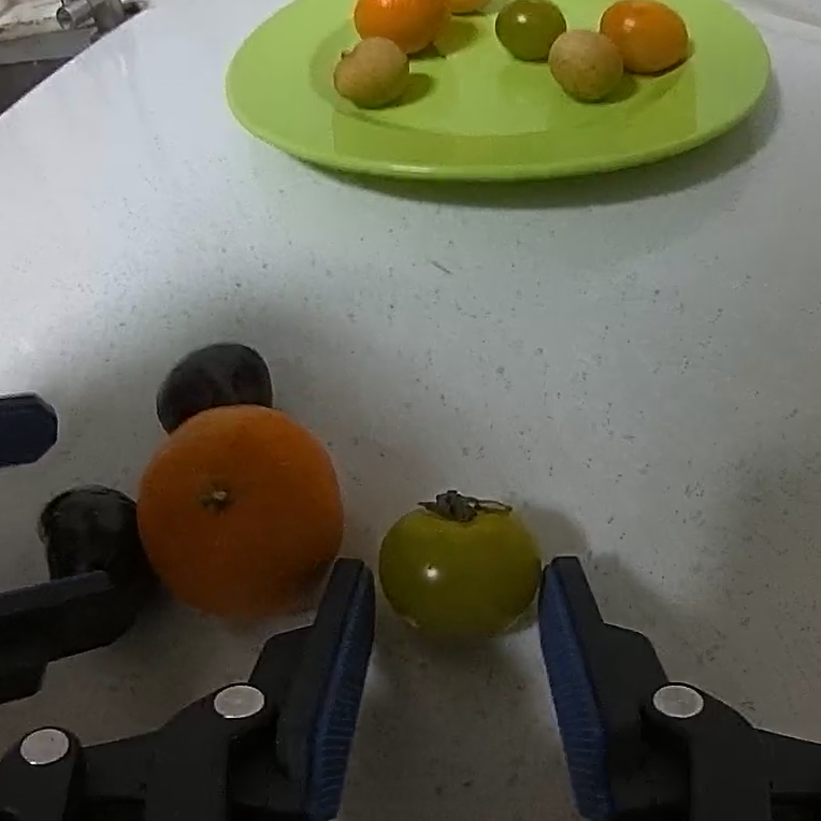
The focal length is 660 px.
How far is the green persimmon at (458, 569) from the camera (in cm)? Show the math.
Actual size ~ 2.6 cm
Opposite edges: (441, 639), (476, 497)
Size in pixels = sqrt((476 - 441)**2 + (639 - 497)**2) = 146 px
Depth = focal length * actual size / size in pixels = 660 * 2.6 / 146 = 11.8 cm
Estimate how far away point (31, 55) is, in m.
0.401
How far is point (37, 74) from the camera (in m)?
0.361
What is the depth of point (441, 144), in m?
0.197
